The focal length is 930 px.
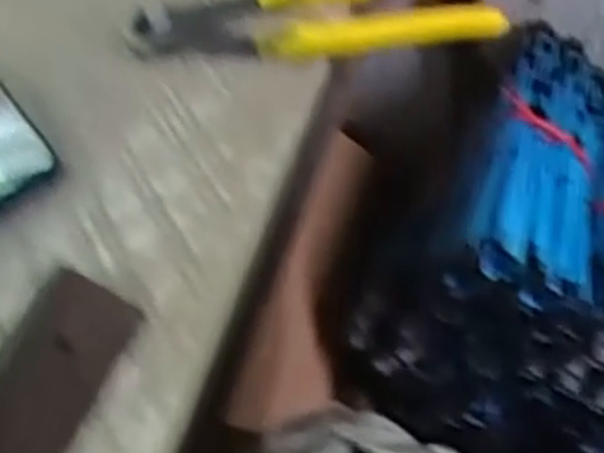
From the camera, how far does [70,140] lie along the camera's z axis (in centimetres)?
39.2

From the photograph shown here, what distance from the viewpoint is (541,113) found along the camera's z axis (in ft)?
2.537

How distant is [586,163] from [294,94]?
0.444 meters

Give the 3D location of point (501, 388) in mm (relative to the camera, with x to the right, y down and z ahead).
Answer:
(179, 144, 838)

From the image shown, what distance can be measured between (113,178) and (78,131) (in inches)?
1.21

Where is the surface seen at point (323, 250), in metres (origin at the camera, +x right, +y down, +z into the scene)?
(0.019, 0.019, 0.792)

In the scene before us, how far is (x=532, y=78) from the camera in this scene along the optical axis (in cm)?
81.6

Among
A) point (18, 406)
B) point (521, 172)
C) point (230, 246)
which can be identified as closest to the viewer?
point (18, 406)

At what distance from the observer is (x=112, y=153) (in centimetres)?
38.9

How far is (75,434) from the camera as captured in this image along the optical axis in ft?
1.015

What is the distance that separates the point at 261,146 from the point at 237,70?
0.046 metres

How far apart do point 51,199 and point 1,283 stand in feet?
0.127

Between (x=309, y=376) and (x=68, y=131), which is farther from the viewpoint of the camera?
(x=309, y=376)

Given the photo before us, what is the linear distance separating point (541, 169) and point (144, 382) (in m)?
0.501

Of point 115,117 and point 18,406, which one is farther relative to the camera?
point 115,117

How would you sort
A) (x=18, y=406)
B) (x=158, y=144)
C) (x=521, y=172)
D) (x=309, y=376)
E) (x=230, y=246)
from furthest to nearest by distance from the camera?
(x=309, y=376) > (x=521, y=172) > (x=158, y=144) > (x=230, y=246) > (x=18, y=406)

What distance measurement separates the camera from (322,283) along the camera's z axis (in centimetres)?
81.9

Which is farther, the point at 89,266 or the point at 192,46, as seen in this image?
the point at 192,46

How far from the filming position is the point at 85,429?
310mm

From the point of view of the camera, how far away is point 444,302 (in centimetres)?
71.9

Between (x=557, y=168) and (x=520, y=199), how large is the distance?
62 millimetres

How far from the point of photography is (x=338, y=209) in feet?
2.573

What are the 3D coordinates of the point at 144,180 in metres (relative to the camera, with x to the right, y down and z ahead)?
(-0.063, -0.019, 0.377)
